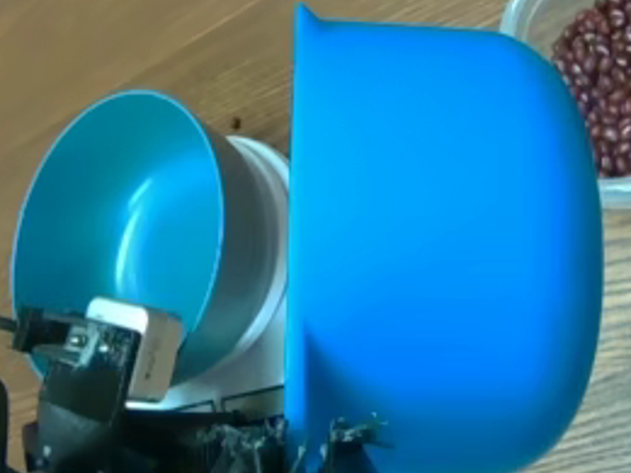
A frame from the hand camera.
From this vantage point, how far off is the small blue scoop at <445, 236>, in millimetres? It's about 91mm away.
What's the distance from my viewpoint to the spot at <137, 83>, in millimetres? I'd say 588mm.
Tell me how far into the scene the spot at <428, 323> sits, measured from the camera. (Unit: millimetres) 91mm.
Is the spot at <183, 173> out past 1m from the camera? no
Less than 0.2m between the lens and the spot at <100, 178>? no
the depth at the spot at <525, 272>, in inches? Approximately 3.6in.
